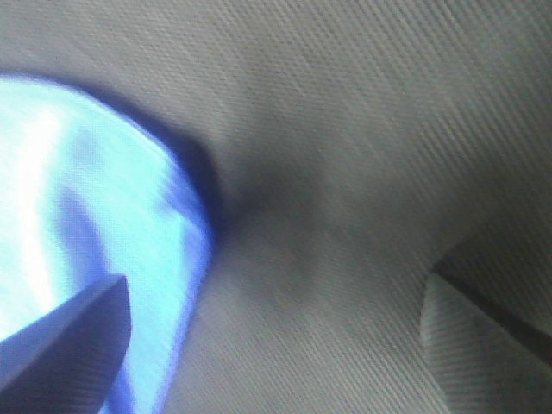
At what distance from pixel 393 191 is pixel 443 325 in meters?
0.04

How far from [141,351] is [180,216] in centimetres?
5.7

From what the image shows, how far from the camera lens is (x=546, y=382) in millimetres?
71

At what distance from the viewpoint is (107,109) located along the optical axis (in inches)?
5.15

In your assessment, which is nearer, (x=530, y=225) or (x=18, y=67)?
(x=530, y=225)

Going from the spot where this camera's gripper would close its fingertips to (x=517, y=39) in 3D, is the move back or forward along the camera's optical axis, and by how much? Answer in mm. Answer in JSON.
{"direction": "back", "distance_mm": 25}

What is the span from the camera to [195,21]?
0.12 meters

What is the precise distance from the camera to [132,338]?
15.5 centimetres

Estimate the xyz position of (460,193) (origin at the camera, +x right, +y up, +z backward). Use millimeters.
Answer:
(45, 0, -107)

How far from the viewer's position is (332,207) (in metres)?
0.12

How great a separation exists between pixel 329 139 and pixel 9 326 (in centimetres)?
14.5

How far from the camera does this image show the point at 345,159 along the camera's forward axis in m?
0.11

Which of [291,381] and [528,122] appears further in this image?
[291,381]

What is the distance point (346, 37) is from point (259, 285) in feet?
0.25

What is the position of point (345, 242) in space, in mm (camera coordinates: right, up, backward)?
(19, -14, -120)

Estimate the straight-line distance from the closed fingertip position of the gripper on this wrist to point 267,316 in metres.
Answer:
0.02

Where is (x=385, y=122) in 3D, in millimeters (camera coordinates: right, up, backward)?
(28, 18, -108)

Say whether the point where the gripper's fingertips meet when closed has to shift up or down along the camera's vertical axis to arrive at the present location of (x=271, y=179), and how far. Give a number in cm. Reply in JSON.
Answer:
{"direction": "up", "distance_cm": 3.5}

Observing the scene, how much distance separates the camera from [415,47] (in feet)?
0.33

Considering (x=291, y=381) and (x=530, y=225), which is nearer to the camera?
(x=530, y=225)

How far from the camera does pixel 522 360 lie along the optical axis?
78mm

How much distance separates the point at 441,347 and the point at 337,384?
3.9 cm

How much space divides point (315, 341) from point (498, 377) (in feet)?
0.19

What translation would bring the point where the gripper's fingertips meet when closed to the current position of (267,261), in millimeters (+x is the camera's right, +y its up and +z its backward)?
(-3, 10, -10)

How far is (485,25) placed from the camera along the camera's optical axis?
0.10 metres
